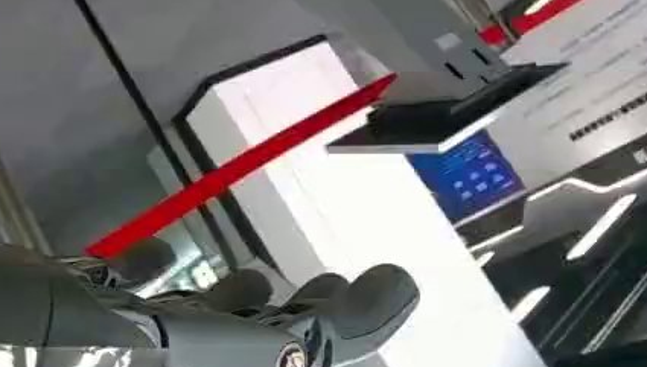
Prompt: Along the viewing direction, how far away is point <317, 61> (m)? Just the number.
Response: 4.09

Prompt: Along the viewing direction, how far away is point <186, 66> (m)? Just the number.
Response: 3.23

Prompt: Along the viewing direction, how far away is point <430, 113> (m)? Just the number.
Response: 1.32

Prompt: Along the viewing direction, how far away is point <591, 143> (m)? Just the number.
Response: 7.97

